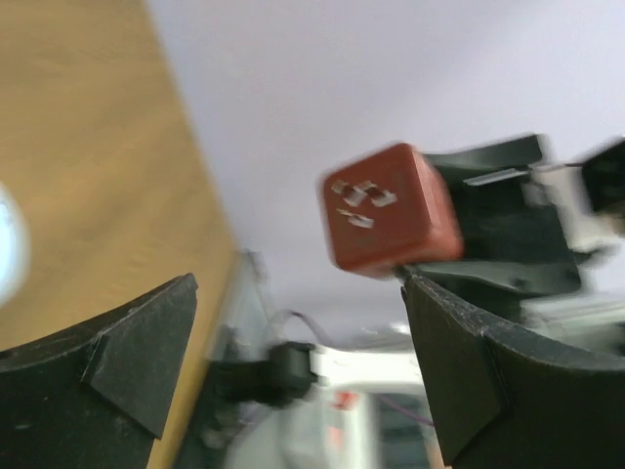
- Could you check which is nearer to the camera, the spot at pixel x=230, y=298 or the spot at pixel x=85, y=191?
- the spot at pixel x=85, y=191
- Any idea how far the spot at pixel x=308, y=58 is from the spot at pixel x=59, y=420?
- 660 millimeters
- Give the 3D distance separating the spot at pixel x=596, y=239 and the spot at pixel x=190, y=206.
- 500 millimeters
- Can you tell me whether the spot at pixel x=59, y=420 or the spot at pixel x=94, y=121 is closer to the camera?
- the spot at pixel x=59, y=420
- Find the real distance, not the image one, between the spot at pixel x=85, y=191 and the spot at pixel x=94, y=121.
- 81 millimeters
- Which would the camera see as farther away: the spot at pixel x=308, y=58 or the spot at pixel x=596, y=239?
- the spot at pixel x=308, y=58
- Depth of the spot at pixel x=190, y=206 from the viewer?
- 579 millimeters
